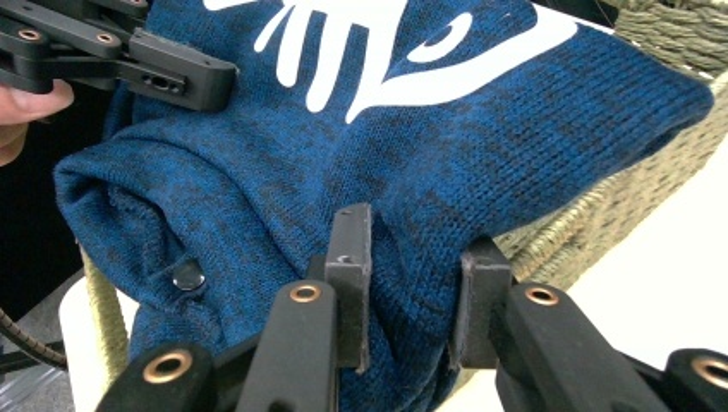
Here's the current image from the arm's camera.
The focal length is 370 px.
- For this image, is the camera closer to the garment at (412, 146) or not, when compared with the surface at (90, 381)? Reply YES or NO.
- YES
- does the surface at (435, 117) sit closer to the lens than the surface at (646, 356) does
Reply YES or NO.
- YES
- Where along the depth axis is the surface at (273, 88), counting from the camera? I need it in mm.
- 149 mm
- Distance of the surface at (479, 193) from the lens? I need it in mm.
- 72 mm
- What distance separates the garment at (412, 146) from the surface at (273, 88)? I need it in mm.
- 84 mm
- Work out how far the surface at (151, 268) is from the camera's viewpoint. I need it in mm.
- 121 mm
